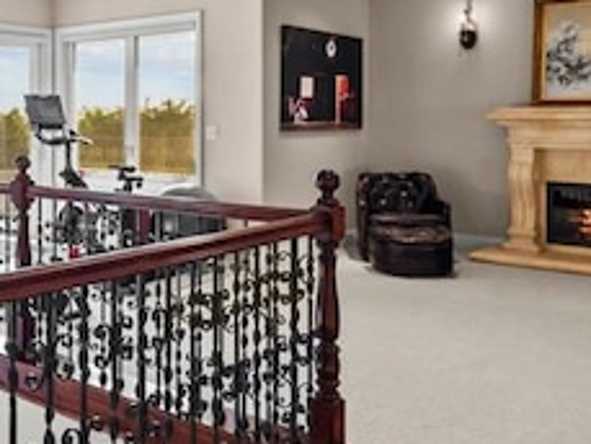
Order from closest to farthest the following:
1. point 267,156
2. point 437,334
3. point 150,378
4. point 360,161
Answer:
point 150,378, point 437,334, point 267,156, point 360,161

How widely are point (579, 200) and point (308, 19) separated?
9.59ft

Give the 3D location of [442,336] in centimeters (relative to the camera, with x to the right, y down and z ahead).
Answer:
(83, 67, 520)

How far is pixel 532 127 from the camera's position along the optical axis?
760 cm

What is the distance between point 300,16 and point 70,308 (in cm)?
417

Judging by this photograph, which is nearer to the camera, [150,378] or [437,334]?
[150,378]

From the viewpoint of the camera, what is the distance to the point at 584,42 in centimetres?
747

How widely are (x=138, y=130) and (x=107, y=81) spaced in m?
0.67

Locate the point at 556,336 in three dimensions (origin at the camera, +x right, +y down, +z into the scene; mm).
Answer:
(1499, 654, 5333)

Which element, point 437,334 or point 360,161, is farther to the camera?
point 360,161

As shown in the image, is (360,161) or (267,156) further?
(360,161)

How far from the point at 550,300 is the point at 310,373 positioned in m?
3.60

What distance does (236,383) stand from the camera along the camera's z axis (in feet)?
9.06

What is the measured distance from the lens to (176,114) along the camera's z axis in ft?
23.8

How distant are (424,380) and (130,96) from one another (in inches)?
171

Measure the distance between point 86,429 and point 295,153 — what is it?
210 inches

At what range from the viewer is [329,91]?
7.64 metres

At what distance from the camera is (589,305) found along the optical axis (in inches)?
243

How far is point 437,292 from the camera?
6.33m

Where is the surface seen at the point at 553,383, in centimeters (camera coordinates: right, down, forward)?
(124, 78, 449)

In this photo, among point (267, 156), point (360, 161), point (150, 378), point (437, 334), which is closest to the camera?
point (150, 378)

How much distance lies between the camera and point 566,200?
7825mm

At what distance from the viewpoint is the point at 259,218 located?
3183mm
